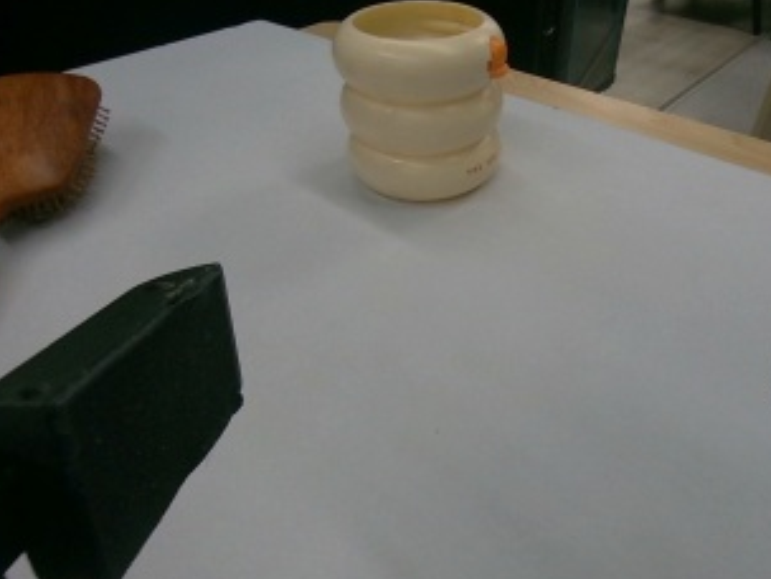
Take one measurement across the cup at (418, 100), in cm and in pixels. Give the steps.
Physical size ≈ 9.7 cm
Opposite edges: (341, 108), (500, 92)
Size in the image = √((500 − 341)² + (108 − 92)²) = 160 px
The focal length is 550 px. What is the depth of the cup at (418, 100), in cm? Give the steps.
Depth = focal length × physical size ÷ size in the image = 550 × 9.7 ÷ 160 = 33.3 cm
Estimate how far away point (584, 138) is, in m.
0.426
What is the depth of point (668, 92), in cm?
228.1
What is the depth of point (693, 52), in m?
2.641
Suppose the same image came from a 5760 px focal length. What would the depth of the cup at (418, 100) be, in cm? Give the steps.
Depth = focal length × physical size ÷ size in the image = 5760 × 9.7 ÷ 160 = 349.2 cm
